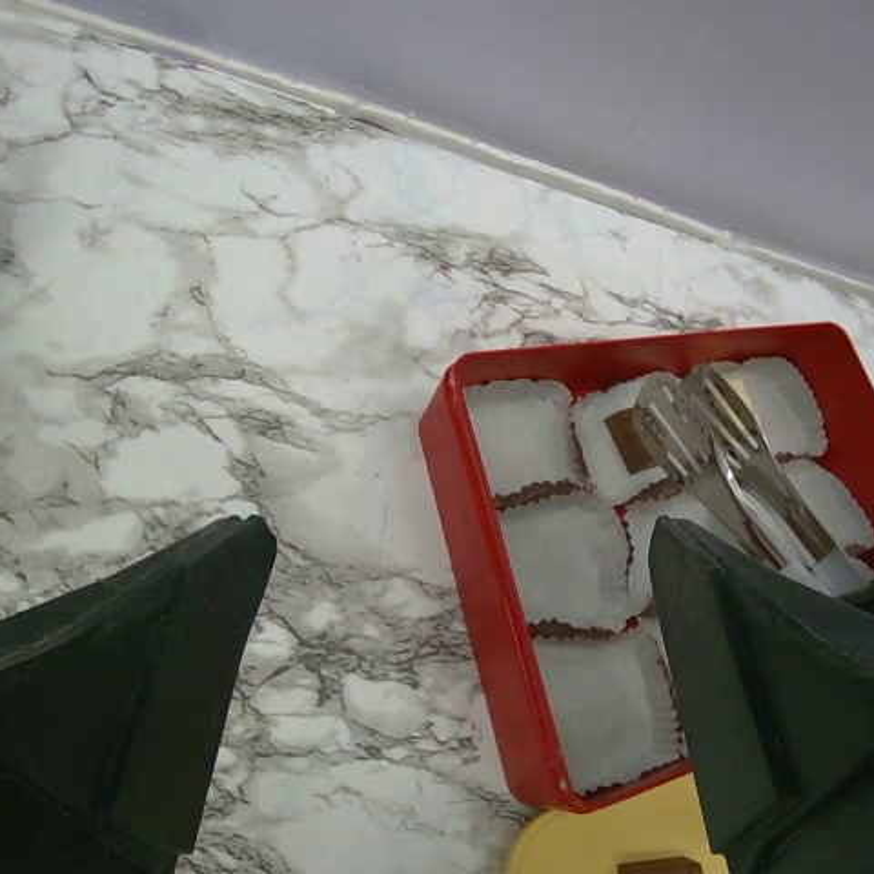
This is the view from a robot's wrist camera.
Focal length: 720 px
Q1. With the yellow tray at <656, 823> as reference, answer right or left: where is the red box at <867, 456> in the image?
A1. Right

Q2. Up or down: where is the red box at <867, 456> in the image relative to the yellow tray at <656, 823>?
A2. Up

